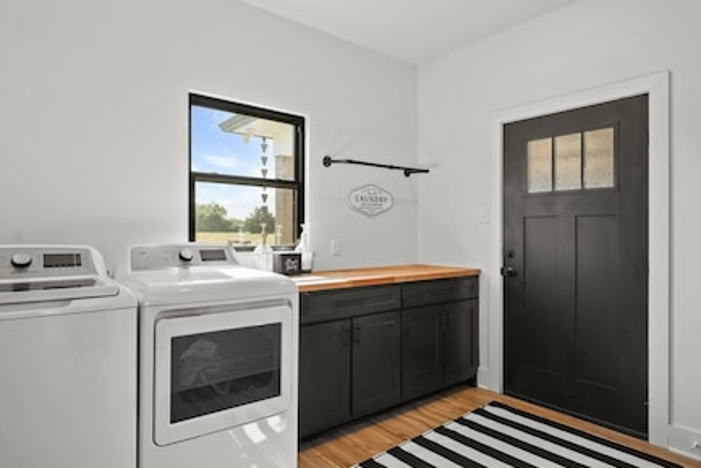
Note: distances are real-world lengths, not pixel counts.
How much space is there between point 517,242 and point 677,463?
148 cm

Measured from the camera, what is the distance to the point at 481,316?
3402 mm

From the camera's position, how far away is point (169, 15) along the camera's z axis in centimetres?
249

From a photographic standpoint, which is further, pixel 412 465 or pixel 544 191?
pixel 544 191

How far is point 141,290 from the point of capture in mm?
1641

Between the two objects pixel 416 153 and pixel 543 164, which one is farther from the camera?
pixel 416 153

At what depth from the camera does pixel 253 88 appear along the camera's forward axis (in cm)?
285

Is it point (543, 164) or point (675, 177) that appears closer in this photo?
point (675, 177)

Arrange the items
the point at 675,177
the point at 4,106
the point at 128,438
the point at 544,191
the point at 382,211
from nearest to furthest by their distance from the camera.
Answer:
1. the point at 128,438
2. the point at 4,106
3. the point at 675,177
4. the point at 544,191
5. the point at 382,211

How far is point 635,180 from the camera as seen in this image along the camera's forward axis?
2.64m

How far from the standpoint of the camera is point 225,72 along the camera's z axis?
8.94 feet

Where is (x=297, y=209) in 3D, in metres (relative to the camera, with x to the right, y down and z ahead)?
(-0.38, -0.17, 3.14)

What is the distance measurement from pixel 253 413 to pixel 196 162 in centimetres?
153

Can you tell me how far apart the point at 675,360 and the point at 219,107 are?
9.78ft

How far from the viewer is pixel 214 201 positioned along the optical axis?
275cm

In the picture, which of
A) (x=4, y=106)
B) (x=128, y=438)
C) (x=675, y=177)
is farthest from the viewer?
(x=675, y=177)

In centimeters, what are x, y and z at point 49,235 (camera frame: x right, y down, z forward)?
(-144, 1, 208)

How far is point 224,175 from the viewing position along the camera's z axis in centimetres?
278

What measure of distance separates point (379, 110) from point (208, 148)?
1492 millimetres

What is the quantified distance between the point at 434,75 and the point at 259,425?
3042 mm

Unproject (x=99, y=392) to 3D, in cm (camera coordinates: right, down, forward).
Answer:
(-85, 53, 146)

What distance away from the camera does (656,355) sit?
254 cm

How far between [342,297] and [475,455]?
1.07 metres
